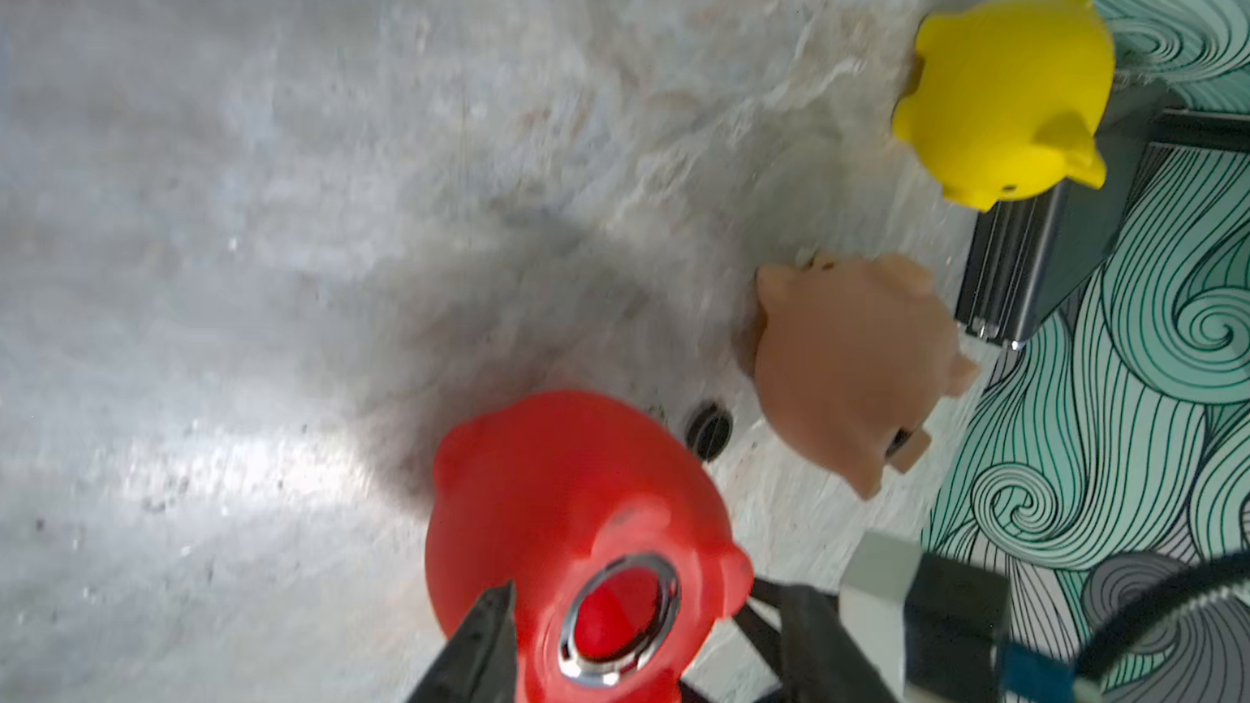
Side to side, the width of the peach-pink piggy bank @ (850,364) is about 11 centimeters.
